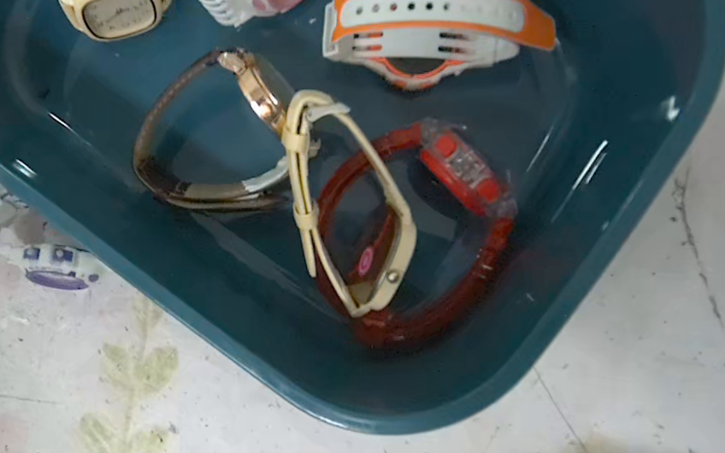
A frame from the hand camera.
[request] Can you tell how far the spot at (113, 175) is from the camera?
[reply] About 226 millimeters.
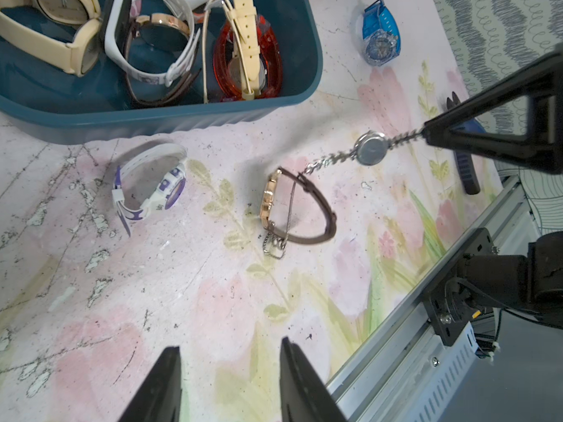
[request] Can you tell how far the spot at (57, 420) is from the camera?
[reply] About 151 millimeters.
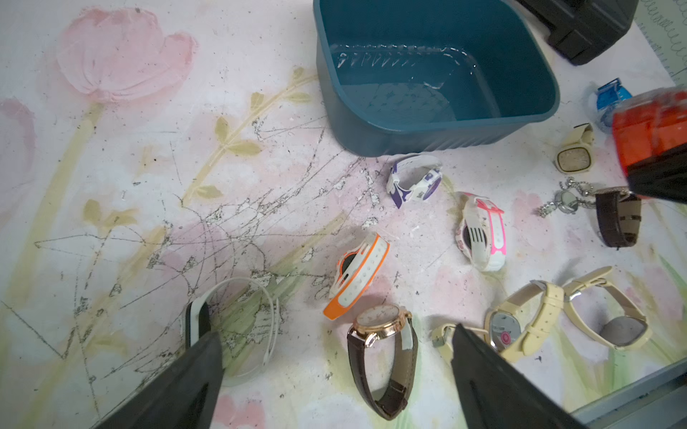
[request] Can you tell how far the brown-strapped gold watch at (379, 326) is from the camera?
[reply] About 171 millimeters.
